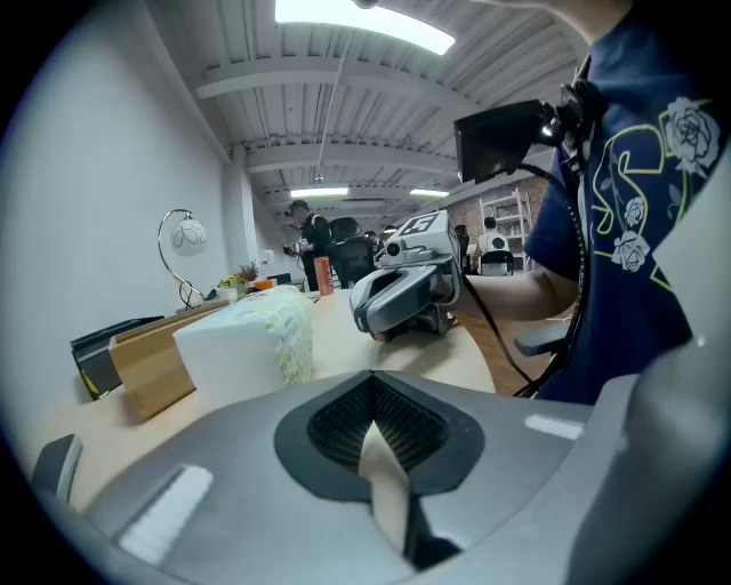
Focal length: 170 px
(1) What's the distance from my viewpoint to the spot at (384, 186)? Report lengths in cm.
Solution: 406.5 centimetres
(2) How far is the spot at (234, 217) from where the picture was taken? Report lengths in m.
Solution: 1.972 metres
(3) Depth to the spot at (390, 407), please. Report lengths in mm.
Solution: 89 millimetres
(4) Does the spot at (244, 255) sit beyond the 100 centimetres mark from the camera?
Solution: yes
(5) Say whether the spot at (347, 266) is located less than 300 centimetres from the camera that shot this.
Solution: yes
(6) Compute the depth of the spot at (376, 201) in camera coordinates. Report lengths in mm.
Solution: 4331 millimetres
